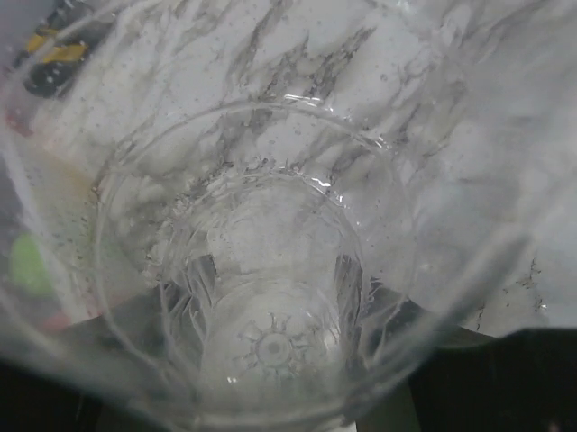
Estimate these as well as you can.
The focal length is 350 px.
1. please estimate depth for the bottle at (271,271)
27.2 cm
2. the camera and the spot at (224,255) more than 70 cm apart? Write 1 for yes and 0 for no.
0
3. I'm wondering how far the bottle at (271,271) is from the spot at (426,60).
18.5 cm
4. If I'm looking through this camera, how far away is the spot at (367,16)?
26.3 cm
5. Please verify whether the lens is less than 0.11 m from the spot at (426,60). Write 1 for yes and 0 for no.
0
